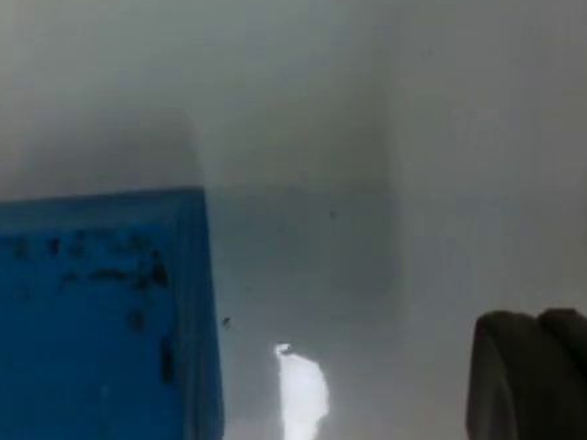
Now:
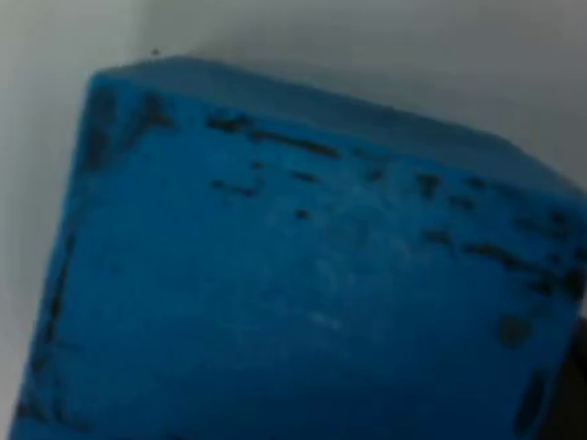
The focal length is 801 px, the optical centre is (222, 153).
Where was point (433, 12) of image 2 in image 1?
[87, 134]
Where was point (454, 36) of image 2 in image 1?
[104, 150]
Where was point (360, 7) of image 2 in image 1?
[36, 135]
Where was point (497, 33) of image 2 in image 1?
[133, 145]
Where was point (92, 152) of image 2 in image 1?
moved
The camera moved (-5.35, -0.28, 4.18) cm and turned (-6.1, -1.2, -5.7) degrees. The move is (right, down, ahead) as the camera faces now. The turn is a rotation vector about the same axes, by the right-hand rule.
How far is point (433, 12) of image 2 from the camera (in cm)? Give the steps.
In image 1: (87, 134)
Lens distortion: small
Corrected for the turn = (87, 134) rotated by (6.1, 1.2, 5.7) degrees = (110, 36)
Parallax in x = 110 - 433 = -323 px
Pixels from centre = 110 - 222 = -112 px
Depth = (focal length * move right - pixels from centre * move ahead) / parallax = (801 * (-5.35) - (-112) * 4.18) / (-323) = (-4285.35 - (-468.16)) / (-323) = -3817.19 / (-323) = 11.8 cm
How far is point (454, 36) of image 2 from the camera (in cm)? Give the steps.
In image 1: (104, 150)
Lens distortion: small
Corrected for the turn = (104, 150) rotated by (6.1, 1.2, 5.7) degrees = (125, 54)
Parallax in x = 125 - 454 = -329 px
Pixels from centre = 125 - 222 = -97 px
Depth = (focal length * move right - pixels from centre * move ahead) / parallax = (801 * (-5.35) - (-97) * 4.18) / (-329) = (-4285.35 - (-405.46)) / (-329) = -3879.89 / (-329) = 11.8 cm
